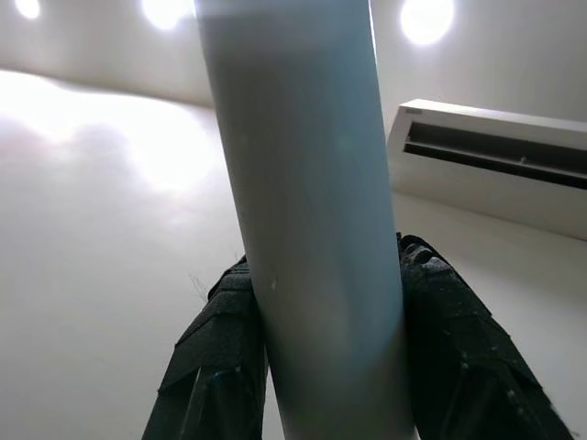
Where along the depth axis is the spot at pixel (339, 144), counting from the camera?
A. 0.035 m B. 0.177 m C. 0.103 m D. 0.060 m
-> D
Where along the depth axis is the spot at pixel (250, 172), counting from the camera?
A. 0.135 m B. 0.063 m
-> B
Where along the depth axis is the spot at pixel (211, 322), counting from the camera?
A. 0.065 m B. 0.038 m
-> A
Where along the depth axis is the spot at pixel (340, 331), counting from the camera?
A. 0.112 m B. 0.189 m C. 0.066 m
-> C
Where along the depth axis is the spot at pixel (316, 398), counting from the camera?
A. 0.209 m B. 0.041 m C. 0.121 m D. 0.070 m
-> D
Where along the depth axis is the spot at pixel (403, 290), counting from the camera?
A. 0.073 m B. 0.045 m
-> A
